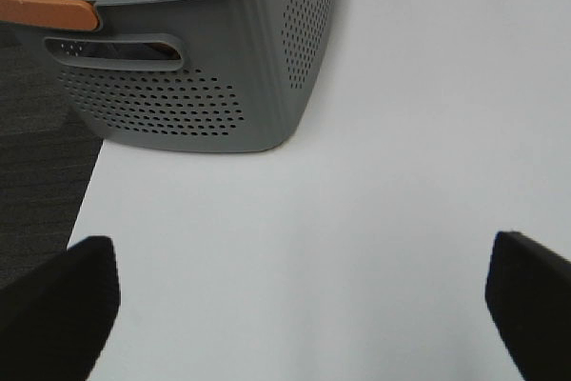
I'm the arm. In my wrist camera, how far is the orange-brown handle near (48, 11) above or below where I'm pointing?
4.0 cm up
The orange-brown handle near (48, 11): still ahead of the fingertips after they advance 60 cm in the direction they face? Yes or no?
no
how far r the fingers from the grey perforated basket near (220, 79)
28.7 cm
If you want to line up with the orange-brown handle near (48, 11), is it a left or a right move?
left
